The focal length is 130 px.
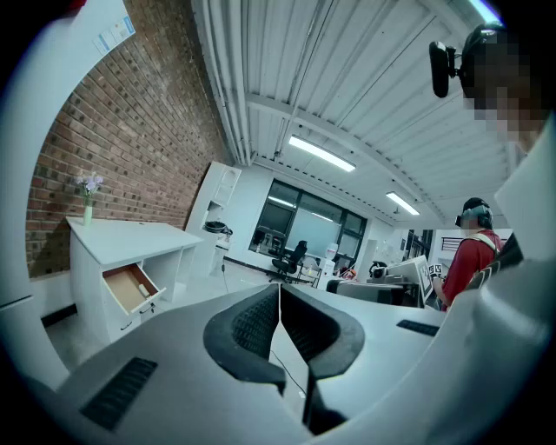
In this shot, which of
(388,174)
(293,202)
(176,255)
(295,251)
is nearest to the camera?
(176,255)

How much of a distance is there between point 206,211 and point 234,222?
137.8cm

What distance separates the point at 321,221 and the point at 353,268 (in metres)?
2.07

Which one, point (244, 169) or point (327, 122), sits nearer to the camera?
point (327, 122)

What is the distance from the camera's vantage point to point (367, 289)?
0.13 meters

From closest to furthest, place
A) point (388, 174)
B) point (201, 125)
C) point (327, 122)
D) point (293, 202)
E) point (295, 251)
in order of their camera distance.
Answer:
point (201, 125)
point (327, 122)
point (388, 174)
point (295, 251)
point (293, 202)

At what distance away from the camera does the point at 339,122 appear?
66.65 inches

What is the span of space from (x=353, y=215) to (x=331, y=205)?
957mm

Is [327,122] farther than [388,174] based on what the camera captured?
No

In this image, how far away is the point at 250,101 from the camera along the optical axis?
1.55 m

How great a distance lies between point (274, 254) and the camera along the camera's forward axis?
12.693 ft

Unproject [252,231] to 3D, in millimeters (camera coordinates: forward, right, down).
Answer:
(3564, -716, 290)

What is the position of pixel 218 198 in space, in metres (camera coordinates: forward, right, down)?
(2.181, -1.055, -0.397)

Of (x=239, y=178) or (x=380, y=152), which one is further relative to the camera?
(x=239, y=178)

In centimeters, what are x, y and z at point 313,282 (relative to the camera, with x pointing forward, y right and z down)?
(325.8, 92.8, 162.8)

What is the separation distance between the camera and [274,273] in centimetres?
343.6

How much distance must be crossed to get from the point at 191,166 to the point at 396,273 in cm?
233.8

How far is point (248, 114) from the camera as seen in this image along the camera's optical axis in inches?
80.41

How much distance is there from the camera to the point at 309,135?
220.8 cm

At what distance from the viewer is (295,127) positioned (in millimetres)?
2122

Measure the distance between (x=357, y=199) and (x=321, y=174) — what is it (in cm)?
173.0

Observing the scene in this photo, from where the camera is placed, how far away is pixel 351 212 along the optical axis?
171.77 inches

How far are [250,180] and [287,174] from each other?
1068 millimetres
